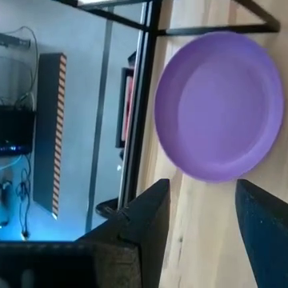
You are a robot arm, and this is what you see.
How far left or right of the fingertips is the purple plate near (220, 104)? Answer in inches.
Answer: Right by 1.6 in
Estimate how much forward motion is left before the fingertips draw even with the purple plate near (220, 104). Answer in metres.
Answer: 0.262 m
